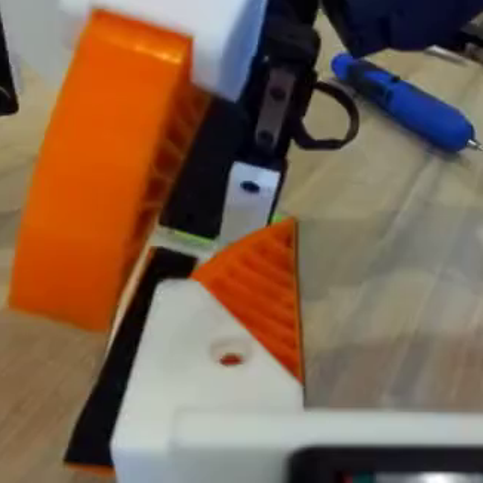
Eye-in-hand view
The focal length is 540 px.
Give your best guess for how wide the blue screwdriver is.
about 0.043 m
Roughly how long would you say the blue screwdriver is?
about 0.214 m
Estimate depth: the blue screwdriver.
about 0.618 m
